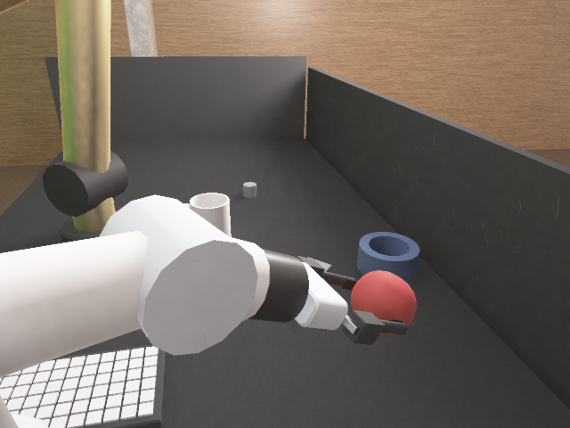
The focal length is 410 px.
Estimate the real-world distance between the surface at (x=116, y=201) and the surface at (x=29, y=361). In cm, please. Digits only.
88.6

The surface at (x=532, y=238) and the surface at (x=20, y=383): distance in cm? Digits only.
70.4

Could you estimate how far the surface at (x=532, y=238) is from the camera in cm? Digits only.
57.8

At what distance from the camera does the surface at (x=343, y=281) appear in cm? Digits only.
52.2

